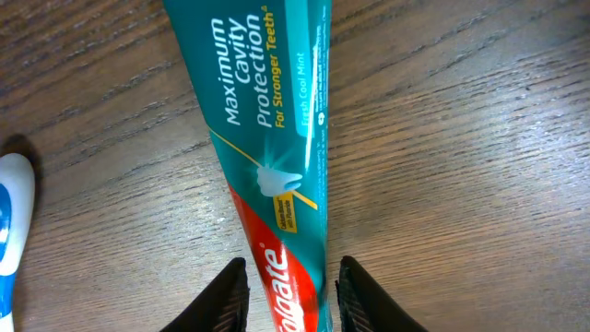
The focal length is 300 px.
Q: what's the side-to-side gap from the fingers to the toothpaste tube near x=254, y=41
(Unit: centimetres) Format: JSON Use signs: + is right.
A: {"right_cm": -0.6}
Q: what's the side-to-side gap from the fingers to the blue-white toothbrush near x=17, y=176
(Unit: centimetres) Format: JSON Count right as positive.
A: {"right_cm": -7.3}
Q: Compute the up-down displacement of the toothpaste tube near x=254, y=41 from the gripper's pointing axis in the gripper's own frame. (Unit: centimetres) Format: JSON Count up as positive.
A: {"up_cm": 6.9}
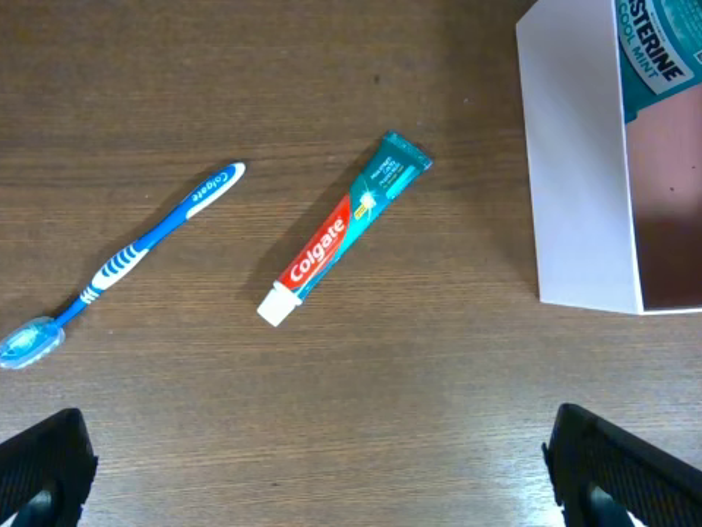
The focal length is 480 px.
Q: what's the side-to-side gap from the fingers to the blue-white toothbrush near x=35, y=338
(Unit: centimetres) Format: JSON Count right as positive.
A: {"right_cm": -17.2}
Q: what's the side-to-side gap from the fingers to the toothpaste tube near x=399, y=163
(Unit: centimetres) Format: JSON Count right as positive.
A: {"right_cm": 4.9}
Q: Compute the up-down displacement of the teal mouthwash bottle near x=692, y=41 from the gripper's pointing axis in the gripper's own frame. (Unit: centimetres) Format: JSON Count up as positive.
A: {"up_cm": 6.9}
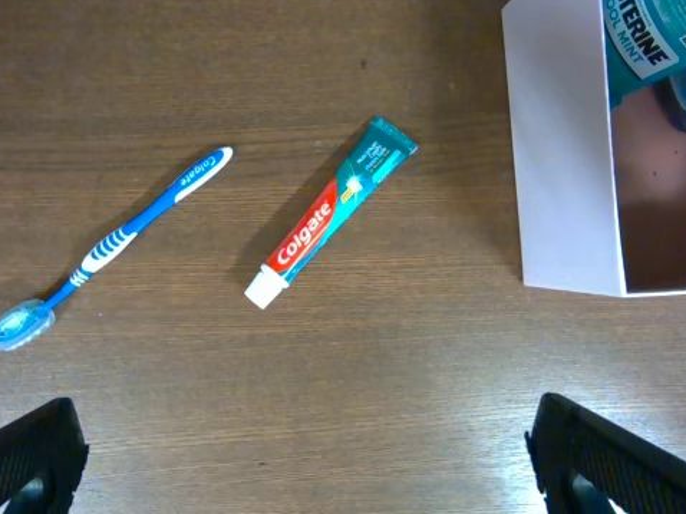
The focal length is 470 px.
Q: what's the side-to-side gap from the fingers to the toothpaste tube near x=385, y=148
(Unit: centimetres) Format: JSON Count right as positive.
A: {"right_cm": 4.8}
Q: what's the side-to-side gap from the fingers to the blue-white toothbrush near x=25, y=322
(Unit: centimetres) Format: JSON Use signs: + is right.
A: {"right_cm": -17.3}
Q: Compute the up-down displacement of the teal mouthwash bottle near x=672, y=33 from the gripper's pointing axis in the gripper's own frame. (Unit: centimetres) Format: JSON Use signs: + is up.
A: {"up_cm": 7.1}
